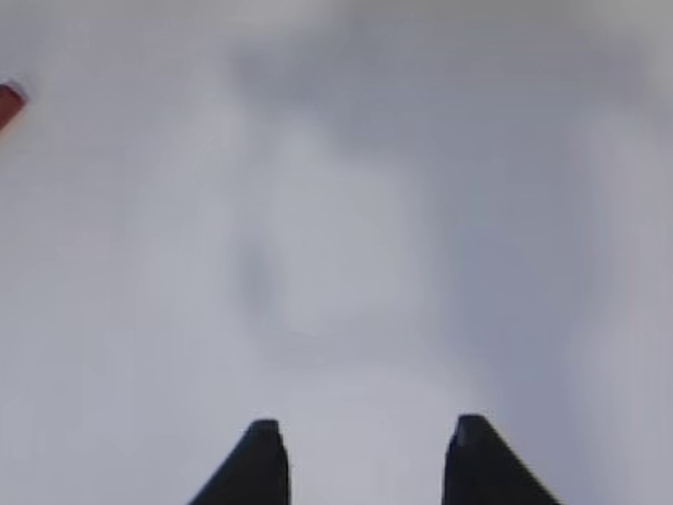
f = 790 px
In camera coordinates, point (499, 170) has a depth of 33.6 centimeters.
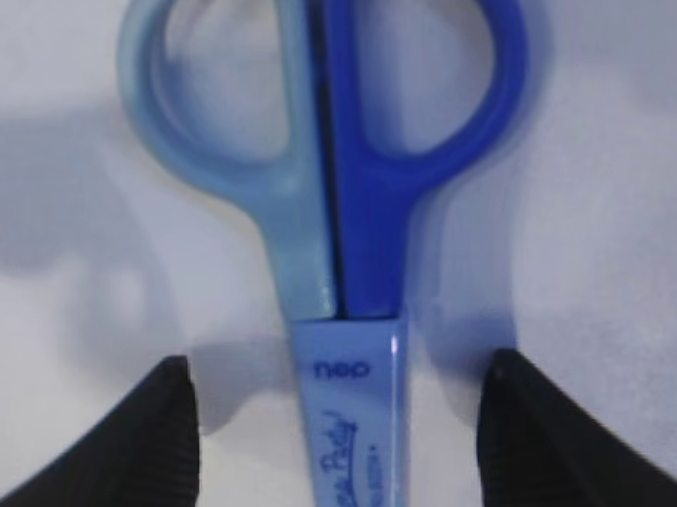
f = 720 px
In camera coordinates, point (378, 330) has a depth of 10.9 centimeters.
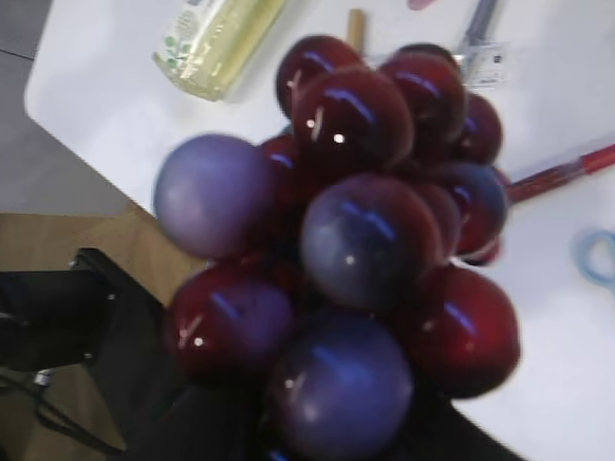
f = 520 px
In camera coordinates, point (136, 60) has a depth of 59.4 centimeters.
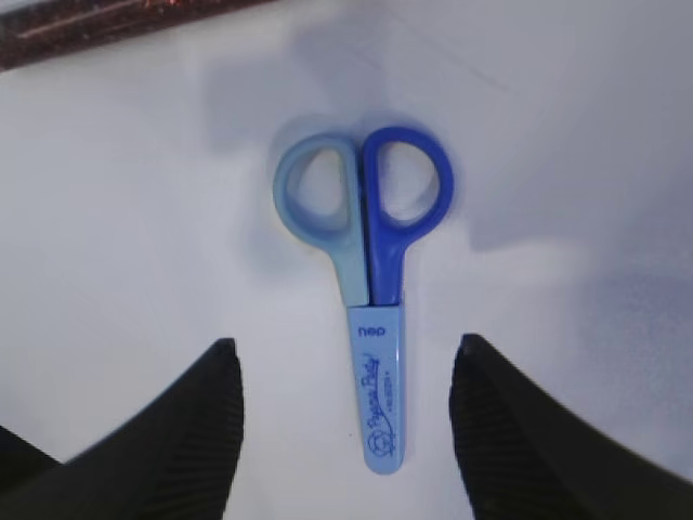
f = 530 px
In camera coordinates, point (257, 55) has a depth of 15.1 centimeters.
